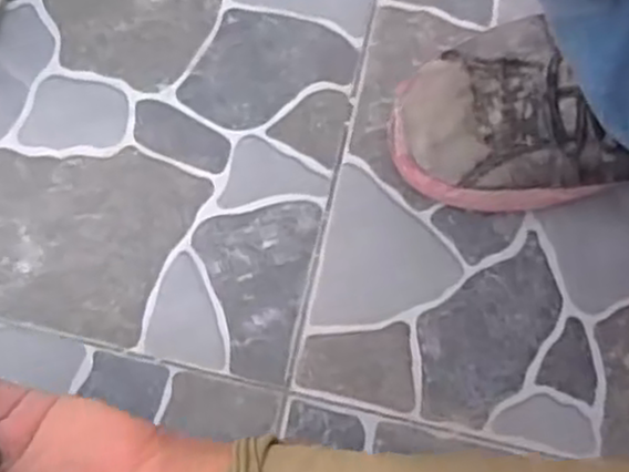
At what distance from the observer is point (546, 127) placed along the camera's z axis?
17.99 inches

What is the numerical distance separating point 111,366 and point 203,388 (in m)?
0.056

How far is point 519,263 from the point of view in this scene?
503 mm

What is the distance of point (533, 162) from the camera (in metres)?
0.465

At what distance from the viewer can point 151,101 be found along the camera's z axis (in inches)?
19.59

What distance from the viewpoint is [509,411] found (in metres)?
0.485

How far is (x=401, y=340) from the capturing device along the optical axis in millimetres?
484

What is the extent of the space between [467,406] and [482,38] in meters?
0.217

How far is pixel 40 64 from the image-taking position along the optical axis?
492 mm

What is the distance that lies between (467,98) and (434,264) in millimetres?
100

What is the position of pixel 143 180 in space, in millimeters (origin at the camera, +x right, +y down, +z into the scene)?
(-104, -34, 485)

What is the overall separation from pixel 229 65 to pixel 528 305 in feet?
0.769

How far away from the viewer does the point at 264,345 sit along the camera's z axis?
0.476 m

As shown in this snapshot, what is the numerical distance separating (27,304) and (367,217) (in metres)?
0.211

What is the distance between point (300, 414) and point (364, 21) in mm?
249

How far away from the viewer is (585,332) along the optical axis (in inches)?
19.61

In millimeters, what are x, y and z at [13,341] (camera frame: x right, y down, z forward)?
(-177, 62, 460)

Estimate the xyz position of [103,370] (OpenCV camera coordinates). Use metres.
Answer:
(-0.124, 0.079, 0.464)
